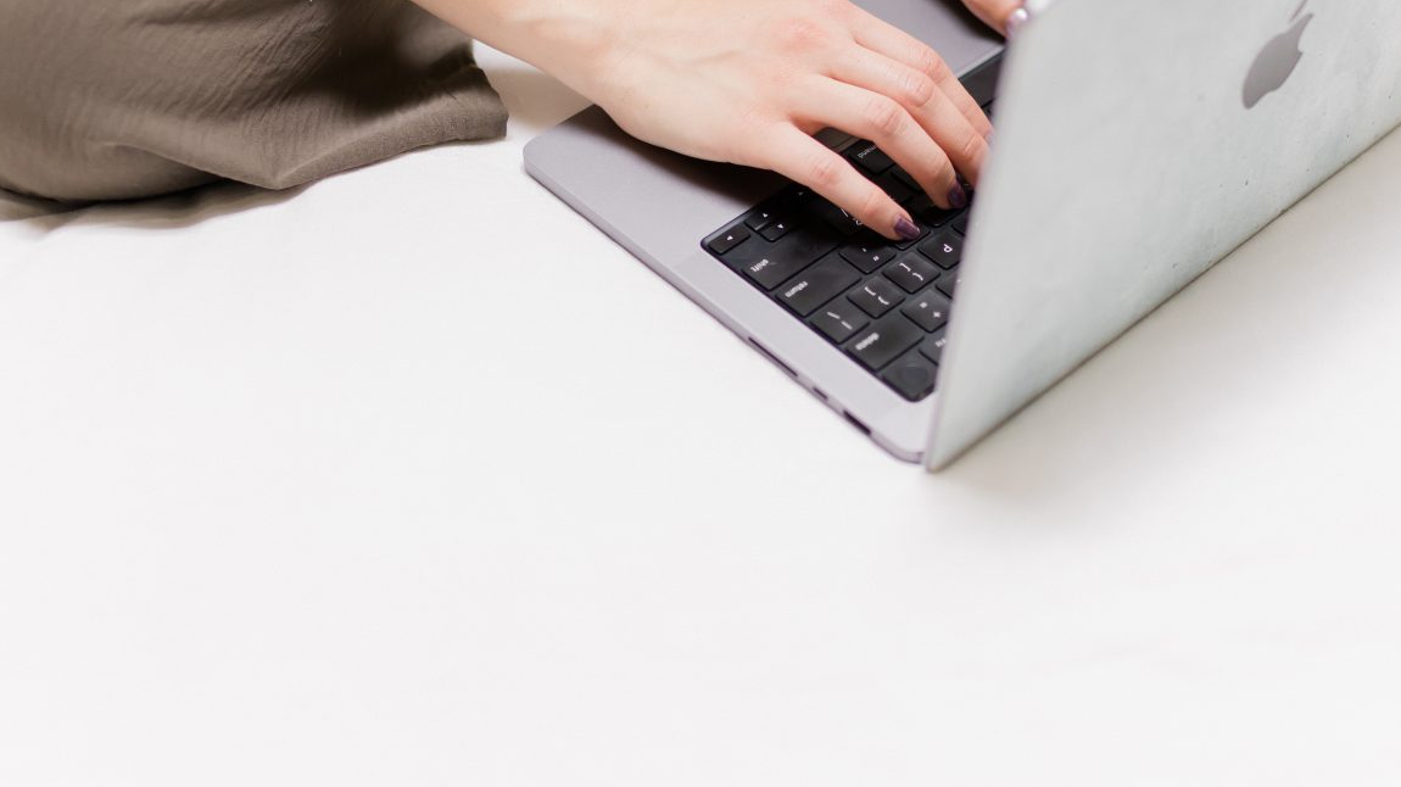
<question>Give me the range from the camera to the black keyboard. (in millimetres) Answer in a sentence.</question>
<answer>The black keyboard sits about 1009 millimeters away.</answer>
